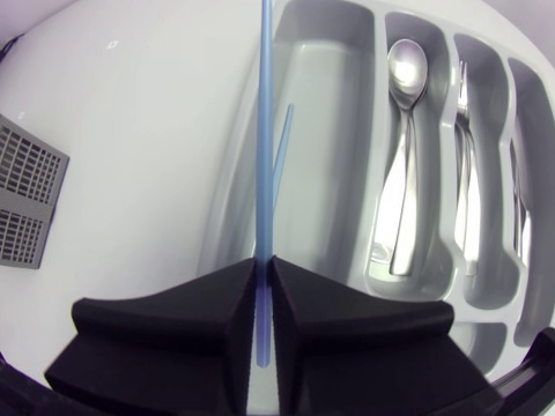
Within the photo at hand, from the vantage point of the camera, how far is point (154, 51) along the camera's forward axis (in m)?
0.250

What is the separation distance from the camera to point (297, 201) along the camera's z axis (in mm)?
192

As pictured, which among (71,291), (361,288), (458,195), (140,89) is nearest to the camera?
(361,288)

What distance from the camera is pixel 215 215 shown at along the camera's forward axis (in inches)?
5.76

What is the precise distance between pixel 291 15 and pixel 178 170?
0.554 feet

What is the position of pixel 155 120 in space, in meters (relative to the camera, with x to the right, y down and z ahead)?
(-0.118, -0.084, 0.225)

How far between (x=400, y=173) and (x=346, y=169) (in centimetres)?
4.3

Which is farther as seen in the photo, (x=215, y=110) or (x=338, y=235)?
(x=215, y=110)

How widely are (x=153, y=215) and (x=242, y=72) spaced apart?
0.155 meters

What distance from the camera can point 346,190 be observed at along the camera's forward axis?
0.190 metres

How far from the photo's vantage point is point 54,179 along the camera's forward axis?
21.2 cm

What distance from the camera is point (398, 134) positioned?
190 mm

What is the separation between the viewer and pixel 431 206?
0.557ft

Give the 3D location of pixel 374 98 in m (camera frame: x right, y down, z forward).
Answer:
(0.061, -0.068, 0.148)

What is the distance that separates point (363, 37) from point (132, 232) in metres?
0.265

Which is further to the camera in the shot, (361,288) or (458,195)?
(458,195)

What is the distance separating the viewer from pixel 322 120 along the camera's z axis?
0.670 ft

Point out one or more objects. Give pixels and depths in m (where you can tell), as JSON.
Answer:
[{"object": "thin blue stick", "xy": [260, 116]}, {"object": "shiny steel spoon", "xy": [405, 62], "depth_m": 0.180}]
